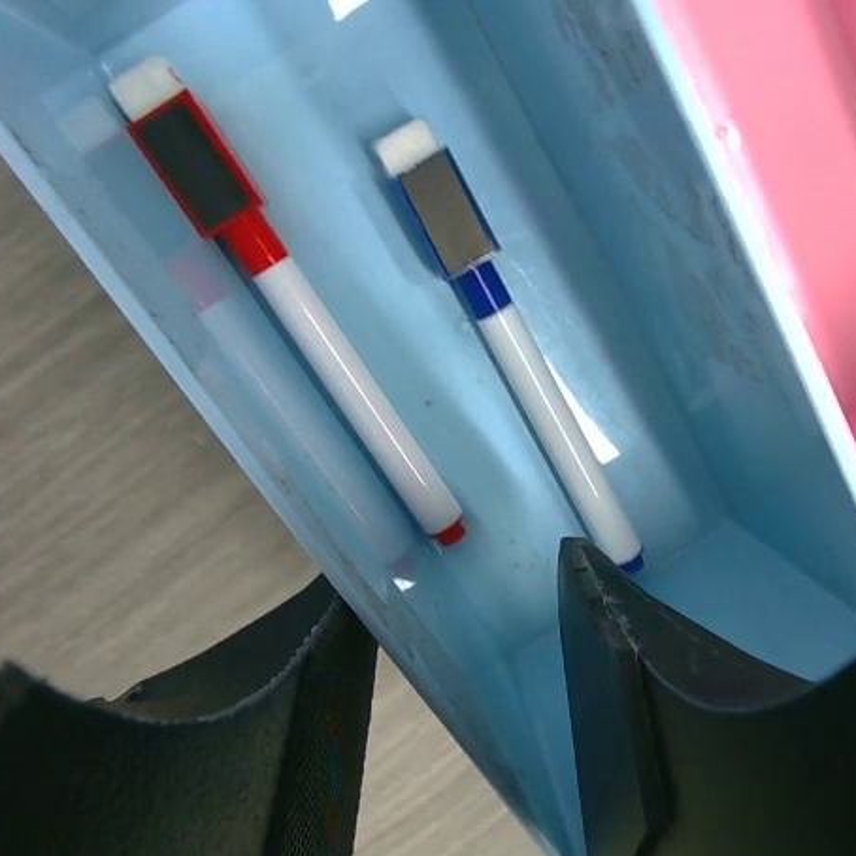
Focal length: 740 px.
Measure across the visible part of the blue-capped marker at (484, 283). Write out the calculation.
Actual span ≈ 11.2 cm
Edge pixels: (400, 129), (640, 568)
Span in the image = √((640 - 400)² + (568 - 129)²) = 500 px
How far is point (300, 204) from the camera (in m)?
0.150
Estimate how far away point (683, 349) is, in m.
0.152
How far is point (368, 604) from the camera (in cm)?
10.7
